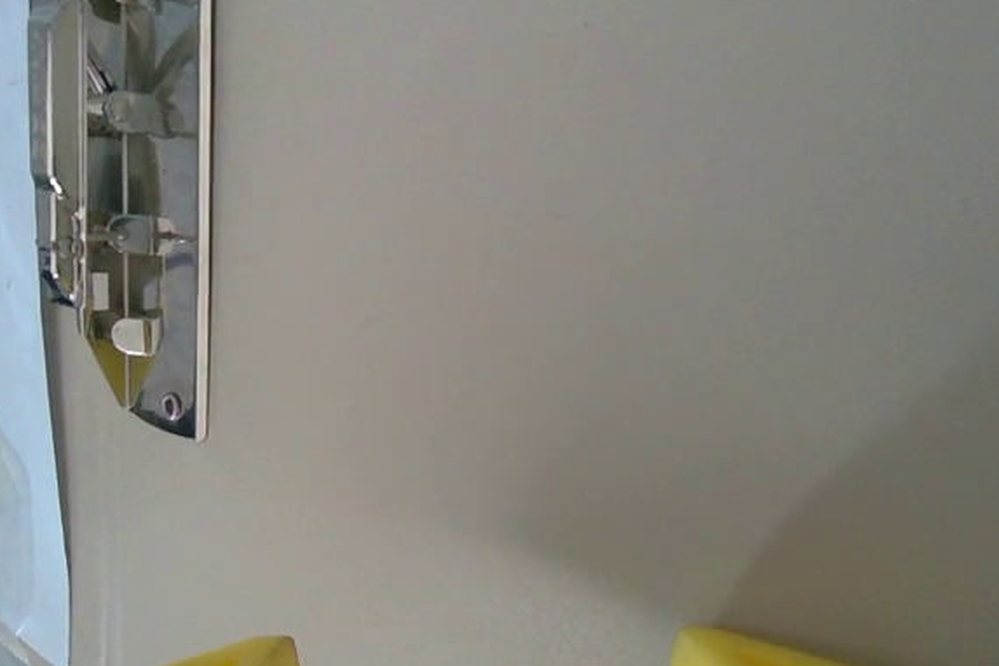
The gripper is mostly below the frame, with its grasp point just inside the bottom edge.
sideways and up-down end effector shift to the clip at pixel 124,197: left: 3 inches; up: 2 inches
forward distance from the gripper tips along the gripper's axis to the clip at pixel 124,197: 3 inches
